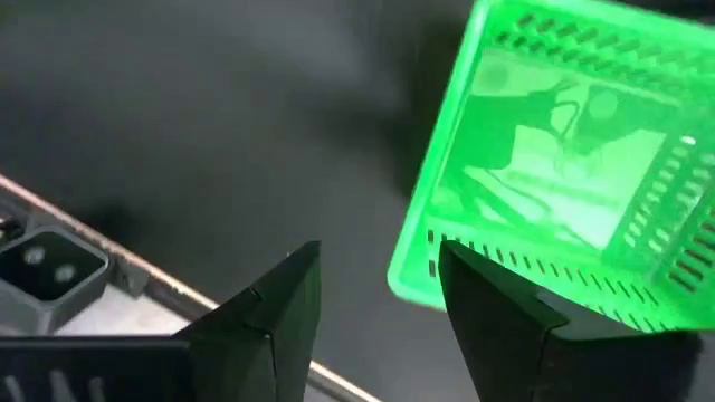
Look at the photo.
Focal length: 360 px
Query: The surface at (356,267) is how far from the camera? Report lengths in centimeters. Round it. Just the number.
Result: 22
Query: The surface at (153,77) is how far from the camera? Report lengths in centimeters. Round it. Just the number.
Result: 20
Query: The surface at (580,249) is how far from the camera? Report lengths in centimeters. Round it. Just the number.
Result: 19
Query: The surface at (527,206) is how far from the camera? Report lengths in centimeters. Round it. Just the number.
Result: 19
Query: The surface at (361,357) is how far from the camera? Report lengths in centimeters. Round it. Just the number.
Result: 24
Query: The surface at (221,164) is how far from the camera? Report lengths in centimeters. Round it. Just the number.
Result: 21
